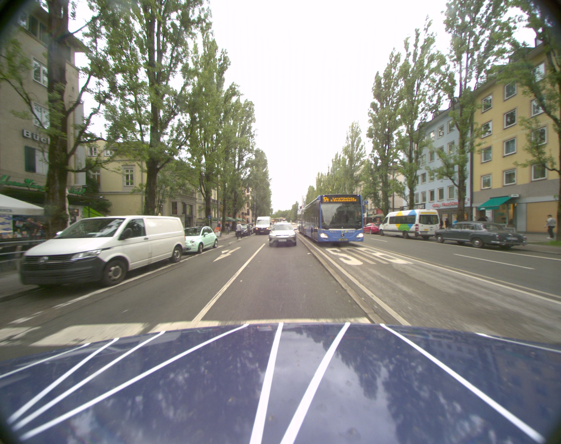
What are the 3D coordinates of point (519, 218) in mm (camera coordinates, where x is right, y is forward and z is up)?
(22365, 18537, 533)

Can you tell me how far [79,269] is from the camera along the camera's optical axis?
4.50m

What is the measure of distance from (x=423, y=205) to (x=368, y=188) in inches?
341

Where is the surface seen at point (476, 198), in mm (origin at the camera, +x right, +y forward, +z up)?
(22561, 22796, 3028)

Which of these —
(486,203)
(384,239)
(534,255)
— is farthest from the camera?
(486,203)

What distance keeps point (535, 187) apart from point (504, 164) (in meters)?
3.74

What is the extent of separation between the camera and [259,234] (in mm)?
26934

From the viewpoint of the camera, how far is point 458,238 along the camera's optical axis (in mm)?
12389

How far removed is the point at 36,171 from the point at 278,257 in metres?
17.2

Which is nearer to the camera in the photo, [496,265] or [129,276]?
[129,276]

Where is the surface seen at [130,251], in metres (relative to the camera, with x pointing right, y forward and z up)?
(-4.46, 5.82, -0.81)

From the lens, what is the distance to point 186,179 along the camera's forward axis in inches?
583

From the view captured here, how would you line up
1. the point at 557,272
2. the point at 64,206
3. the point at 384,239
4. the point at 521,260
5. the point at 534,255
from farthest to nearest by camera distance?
the point at 384,239 > the point at 534,255 > the point at 64,206 > the point at 521,260 > the point at 557,272

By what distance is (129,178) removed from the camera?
81.0ft

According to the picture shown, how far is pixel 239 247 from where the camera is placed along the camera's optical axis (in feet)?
46.0

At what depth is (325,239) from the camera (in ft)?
35.5

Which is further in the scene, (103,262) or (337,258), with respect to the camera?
(337,258)

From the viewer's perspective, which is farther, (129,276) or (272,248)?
(272,248)

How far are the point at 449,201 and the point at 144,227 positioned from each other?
33964mm

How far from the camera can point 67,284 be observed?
4423 millimetres

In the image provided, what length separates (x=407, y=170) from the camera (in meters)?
24.0

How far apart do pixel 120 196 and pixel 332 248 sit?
27.3m

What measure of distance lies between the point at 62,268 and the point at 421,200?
39318mm
